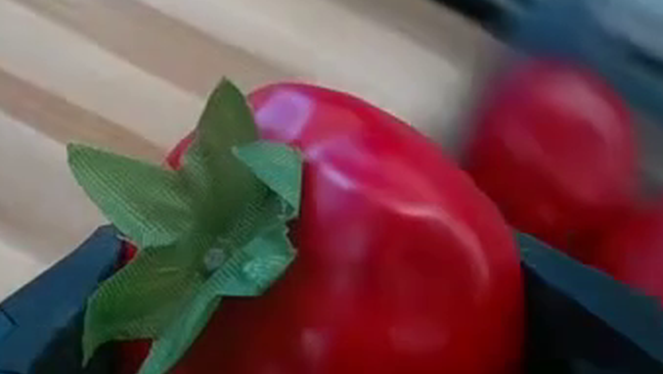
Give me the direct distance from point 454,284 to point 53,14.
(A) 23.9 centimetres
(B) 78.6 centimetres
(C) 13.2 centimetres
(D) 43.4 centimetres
A
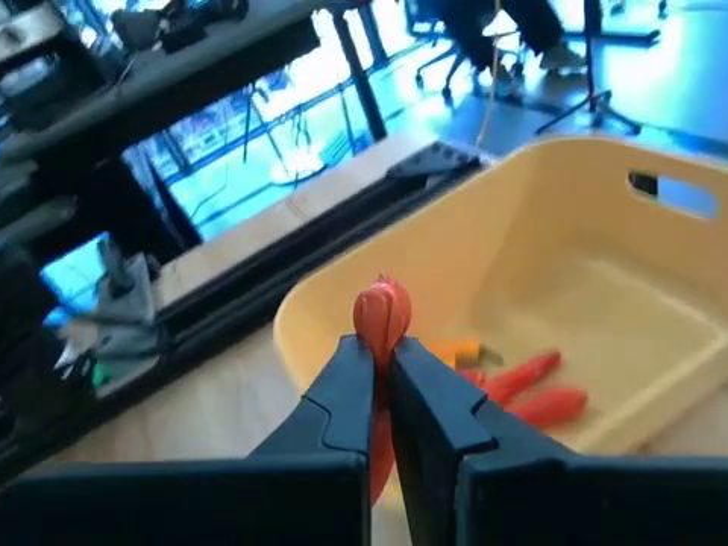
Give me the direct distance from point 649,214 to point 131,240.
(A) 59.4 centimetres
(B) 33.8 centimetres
A
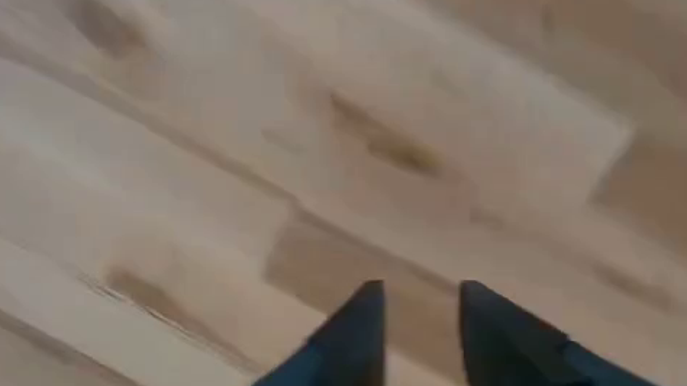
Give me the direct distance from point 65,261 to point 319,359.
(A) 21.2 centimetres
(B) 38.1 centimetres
A
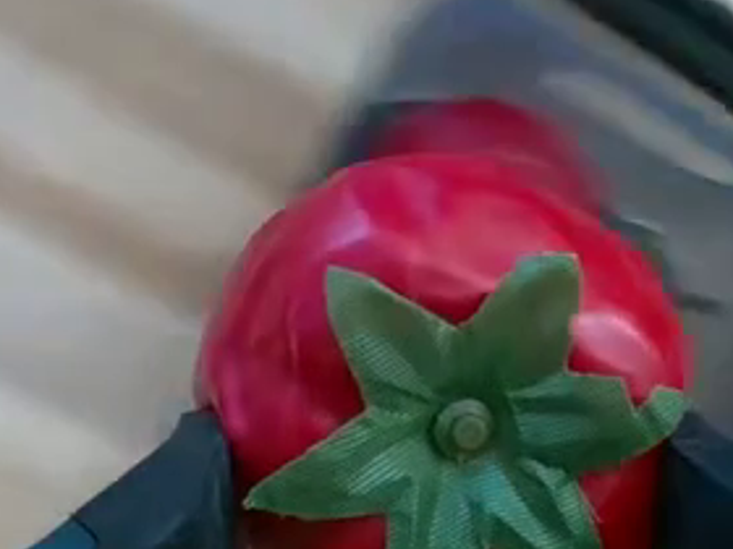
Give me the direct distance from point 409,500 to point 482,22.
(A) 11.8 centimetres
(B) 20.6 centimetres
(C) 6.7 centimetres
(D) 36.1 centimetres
B
